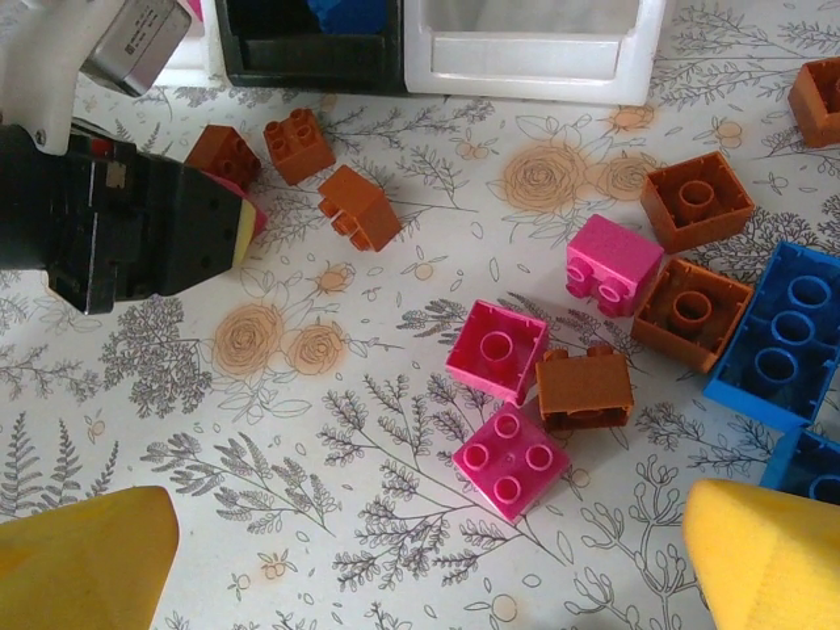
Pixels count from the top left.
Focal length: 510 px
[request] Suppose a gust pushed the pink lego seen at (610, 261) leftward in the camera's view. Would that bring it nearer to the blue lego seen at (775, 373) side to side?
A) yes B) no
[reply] B) no
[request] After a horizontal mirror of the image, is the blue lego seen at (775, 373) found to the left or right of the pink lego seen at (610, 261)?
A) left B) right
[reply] A) left
